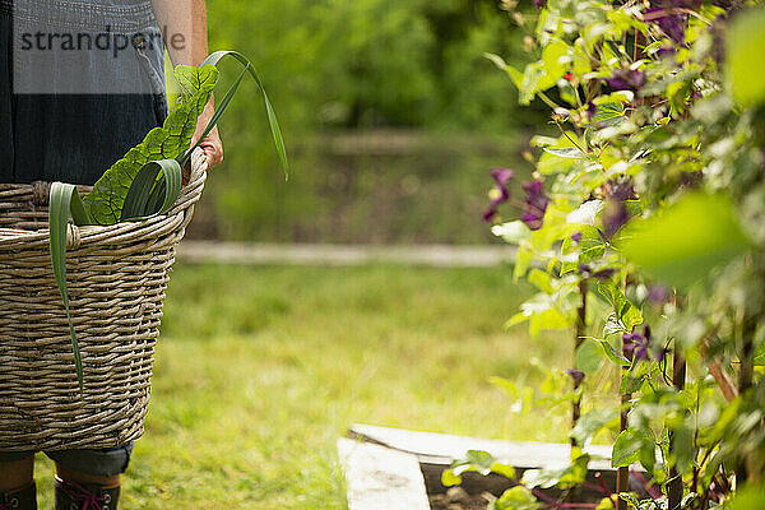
The additional distance from the camera to pixel (488,361), beyond the wooden board located at (460,445), is eighty-three centimetres.
The camera sees pixel (726,245) at a depth of one hundred eleven centimetres.
The distance from the wooden board located at (460,445) to pixel (488,361) is eighty-five centimetres.
The distance of pixel (151,196) from pixel (33,15) is about thirty-seven centimetres.
